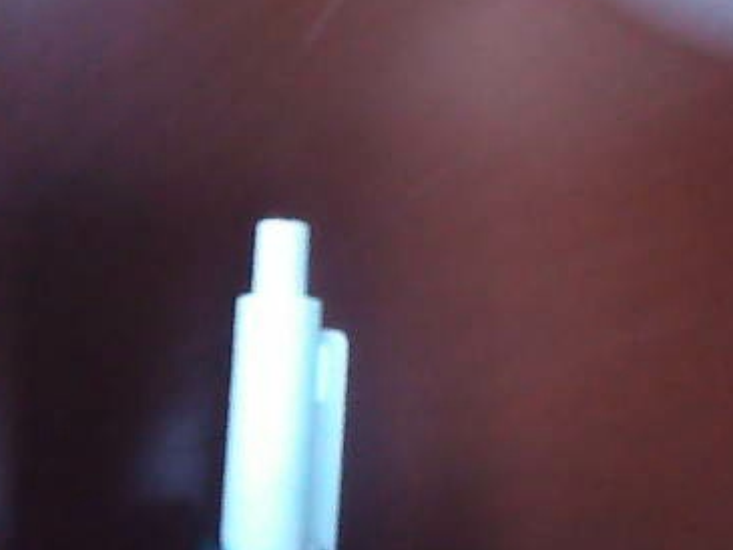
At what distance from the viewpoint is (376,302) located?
15.3 centimetres

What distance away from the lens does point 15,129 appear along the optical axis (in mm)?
138

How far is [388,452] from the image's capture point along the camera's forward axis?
15.1cm

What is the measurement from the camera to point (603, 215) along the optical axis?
0.544ft

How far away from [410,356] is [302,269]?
0.055 m

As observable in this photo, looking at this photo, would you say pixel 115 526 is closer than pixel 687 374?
Yes

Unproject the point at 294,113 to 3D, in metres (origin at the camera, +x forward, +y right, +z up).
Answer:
(0.151, -0.012, 0.027)

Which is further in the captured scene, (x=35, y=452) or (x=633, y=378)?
(x=633, y=378)

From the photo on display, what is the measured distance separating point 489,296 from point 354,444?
0.035 metres

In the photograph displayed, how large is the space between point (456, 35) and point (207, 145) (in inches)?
1.93

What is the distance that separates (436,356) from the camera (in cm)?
15.5

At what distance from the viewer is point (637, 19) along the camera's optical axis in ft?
0.559

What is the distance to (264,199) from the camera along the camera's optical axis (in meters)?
0.148

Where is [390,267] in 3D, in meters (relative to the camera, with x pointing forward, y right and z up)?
(0.154, 0.004, 0.001)

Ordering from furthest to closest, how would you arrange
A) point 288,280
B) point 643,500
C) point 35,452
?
point 643,500, point 35,452, point 288,280

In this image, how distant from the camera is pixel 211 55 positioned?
5.81 inches

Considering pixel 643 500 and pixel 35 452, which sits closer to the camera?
pixel 35 452

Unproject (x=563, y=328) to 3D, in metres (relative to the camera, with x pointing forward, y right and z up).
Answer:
(0.162, 0.035, -0.009)

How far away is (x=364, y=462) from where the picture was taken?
15.0 cm

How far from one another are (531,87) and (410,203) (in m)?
0.032

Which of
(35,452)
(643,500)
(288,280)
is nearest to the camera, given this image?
(288,280)
